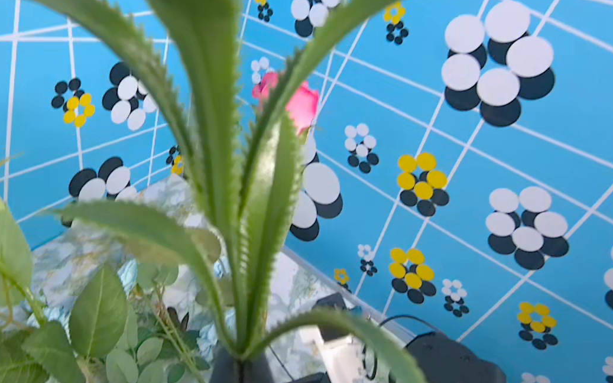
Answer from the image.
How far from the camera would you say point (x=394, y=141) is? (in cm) 67.6 cm.
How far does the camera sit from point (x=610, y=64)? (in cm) The camera is 52.0 cm from point (x=610, y=64).
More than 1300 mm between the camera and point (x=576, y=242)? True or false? False
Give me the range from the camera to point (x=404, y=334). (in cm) Looks like 79.8 cm.
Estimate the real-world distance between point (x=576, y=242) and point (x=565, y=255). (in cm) About 2.4 cm apart.
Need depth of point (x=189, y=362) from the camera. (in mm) The depth is 560 mm.
